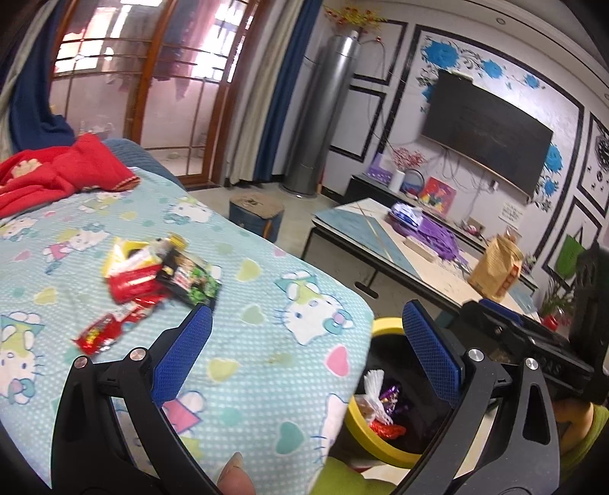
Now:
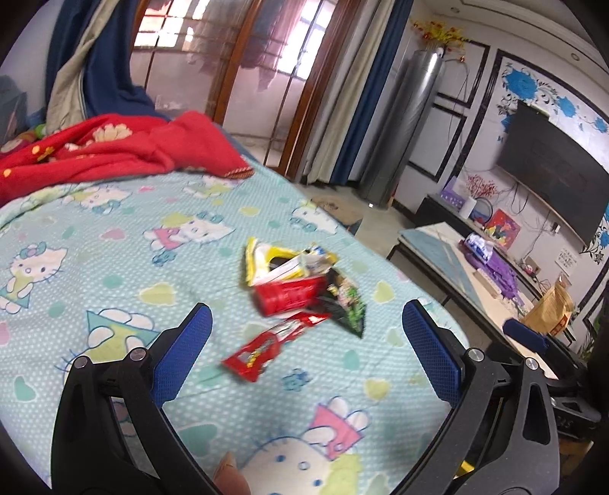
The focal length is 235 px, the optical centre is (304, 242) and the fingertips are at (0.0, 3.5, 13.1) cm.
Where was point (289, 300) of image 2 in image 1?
[132, 285]
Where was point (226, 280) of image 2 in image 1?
[93, 277]
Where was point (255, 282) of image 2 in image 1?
[109, 274]
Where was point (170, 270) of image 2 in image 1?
[55, 276]
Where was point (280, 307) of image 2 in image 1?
[126, 293]
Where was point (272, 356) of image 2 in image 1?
[112, 336]
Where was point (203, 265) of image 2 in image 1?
[79, 268]
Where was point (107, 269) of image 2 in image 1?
[16, 283]
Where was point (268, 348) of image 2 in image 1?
[106, 328]
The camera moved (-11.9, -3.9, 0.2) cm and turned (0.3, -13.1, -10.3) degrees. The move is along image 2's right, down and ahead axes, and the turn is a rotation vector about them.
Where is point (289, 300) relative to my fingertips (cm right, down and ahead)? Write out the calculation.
In image 1: (132, 285)
Lens distortion: too large to triangulate
Estimated depth ~ 22.3 cm
Right of the camera = (x - centre x) * depth / focal length = (289 - 304) * 22.3 / 235 = -1.4 cm
Down from the camera = (y - centre y) * depth / focal length = (300 - 242) * 22.3 / 235 = 5.5 cm
From the fingertips = (right, down, depth) - fingertips = (-1.4, 5.5, 22.3) - (0.0, 3.5, 13.1) = (-1.4, 2.0, 9.2) cm
Between the fingers? no
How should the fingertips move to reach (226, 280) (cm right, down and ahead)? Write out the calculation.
In image 1: (93, 277)
Lens distortion: too large to triangulate
Estimated depth ~ 24.1 cm
Right of the camera ~ -8.4 cm
Down from the camera ~ 4.0 cm
From the fingertips = (right, down, depth) - fingertips = (-8.4, 4.0, 24.1) - (0.0, 3.5, 13.1) = (-8.4, 0.5, 11.0) cm
Between the fingers? no
